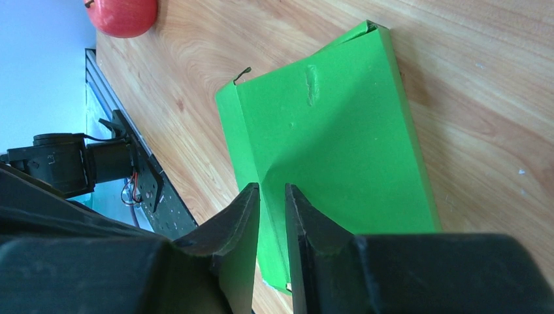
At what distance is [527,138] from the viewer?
117 millimetres

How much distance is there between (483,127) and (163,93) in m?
0.343

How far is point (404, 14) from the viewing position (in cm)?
14.3

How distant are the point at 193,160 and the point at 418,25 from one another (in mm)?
265

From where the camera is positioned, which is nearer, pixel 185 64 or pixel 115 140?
pixel 185 64

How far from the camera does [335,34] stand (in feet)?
0.568

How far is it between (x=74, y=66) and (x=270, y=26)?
592 millimetres

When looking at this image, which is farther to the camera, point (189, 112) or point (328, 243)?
point (189, 112)

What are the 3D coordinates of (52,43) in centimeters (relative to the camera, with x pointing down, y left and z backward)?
(-22.3, 44.2, -55.4)

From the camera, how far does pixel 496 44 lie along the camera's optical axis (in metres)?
0.120

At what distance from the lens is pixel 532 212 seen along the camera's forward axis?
120 mm

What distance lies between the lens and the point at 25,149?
34.6 cm

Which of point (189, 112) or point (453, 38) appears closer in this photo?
point (453, 38)

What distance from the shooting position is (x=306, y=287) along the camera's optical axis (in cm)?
6.8

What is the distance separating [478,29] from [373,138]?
0.214 ft

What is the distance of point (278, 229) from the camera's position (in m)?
0.156

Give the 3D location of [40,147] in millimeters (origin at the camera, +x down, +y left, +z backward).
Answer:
(-10, 297, -352)
